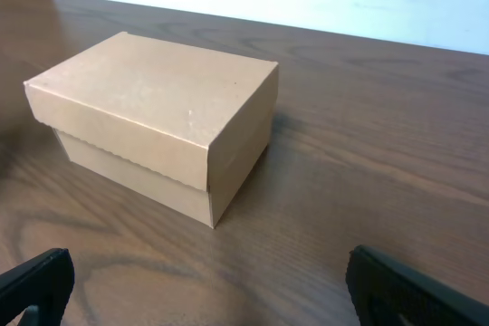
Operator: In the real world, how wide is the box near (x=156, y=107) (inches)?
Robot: 6.1 in.
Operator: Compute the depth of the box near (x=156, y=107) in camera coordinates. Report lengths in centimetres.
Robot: 22.5 cm.
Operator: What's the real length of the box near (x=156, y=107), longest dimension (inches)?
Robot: 8.5 in.
